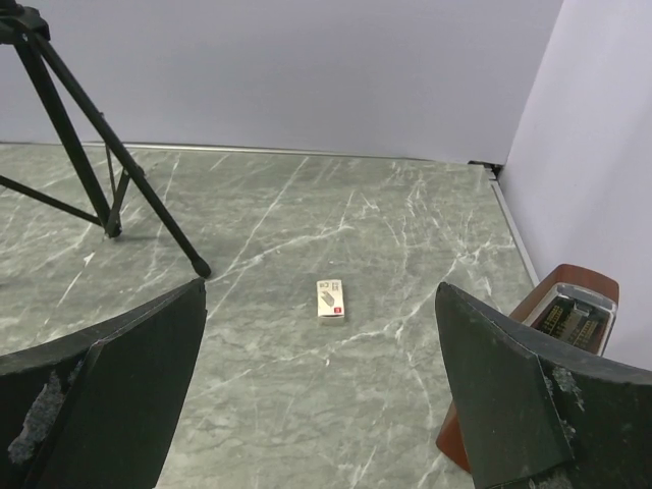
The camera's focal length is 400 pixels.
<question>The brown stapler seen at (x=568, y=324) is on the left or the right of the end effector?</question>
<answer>right</answer>
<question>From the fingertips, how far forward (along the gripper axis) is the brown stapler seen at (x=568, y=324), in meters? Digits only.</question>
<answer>0.05</answer>
